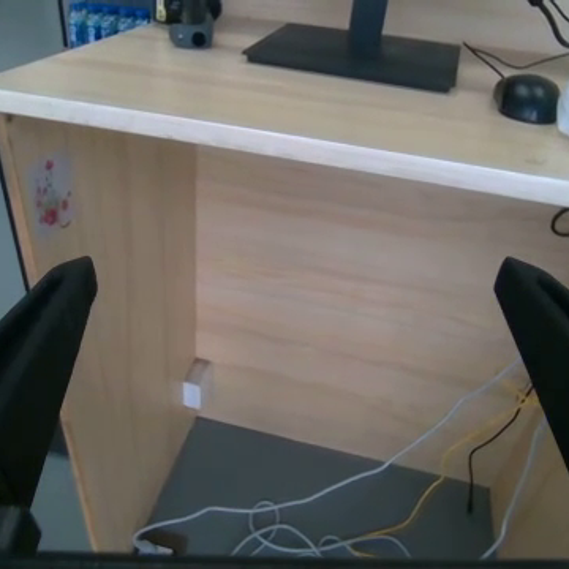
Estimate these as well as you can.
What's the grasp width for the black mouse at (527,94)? I'd put it at 5.3 cm.
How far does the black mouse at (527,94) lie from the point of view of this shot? Depth: 44.3 cm.
